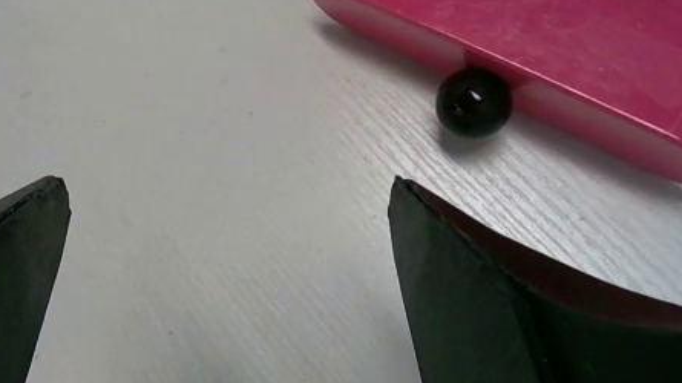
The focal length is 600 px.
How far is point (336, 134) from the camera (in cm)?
28.6
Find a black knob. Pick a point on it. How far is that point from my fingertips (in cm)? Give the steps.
Where the fingertips would meet: pixel (227, 192), depth ≈ 14.9 cm
Black knob: pixel (472, 97), depth ≈ 23.8 cm
Forward = object depth - fingertip depth = 23.8 - 14.9 = 8.9 cm
Right of the fingertips ≈ 9.3 cm
Down from the fingertips ≈ -2.8 cm
Total distance = √(forward² + right² + down²) = √(8.9² + 9.3² + (-2.8)²) = 13.2 cm
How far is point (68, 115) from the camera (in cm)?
33.5
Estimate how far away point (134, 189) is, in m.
0.309
